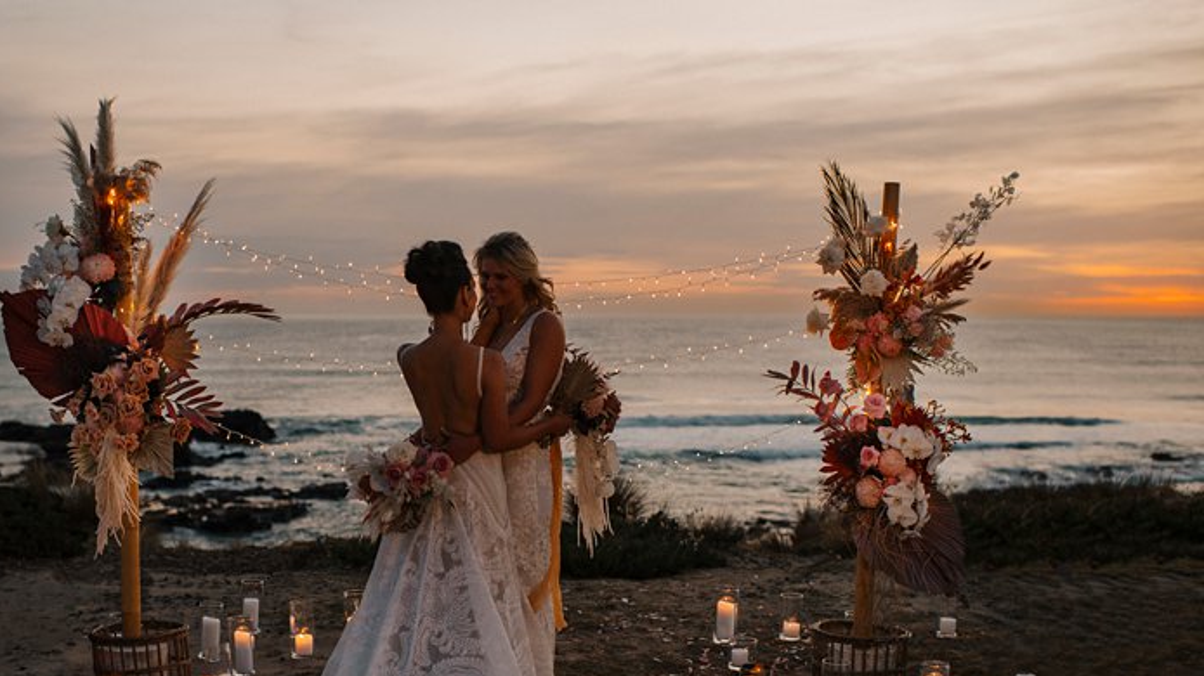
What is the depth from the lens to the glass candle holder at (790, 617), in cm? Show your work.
Opposite edges: (790, 591), (790, 642)
Actual size parallel to the image plane ≈ 37.1 cm
Size in pixels = 642 - 591 = 51 px
Focal length ≈ 1150 px
Distance from the camera = focal length × actual size / size in pixels = 1150 × 37.1 / 51 = 836.6 cm
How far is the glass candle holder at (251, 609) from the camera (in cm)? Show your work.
Opposite edges: (260, 578), (257, 633)
Actual size parallel to the image plane ≈ 39.7 cm
Size in pixels = √((260 - 257)² + (633 - 578)²) = 55 px
Distance from the camera = focal length × actual size / size in pixels = 1150 × 39.7 / 55 = 830.1 cm
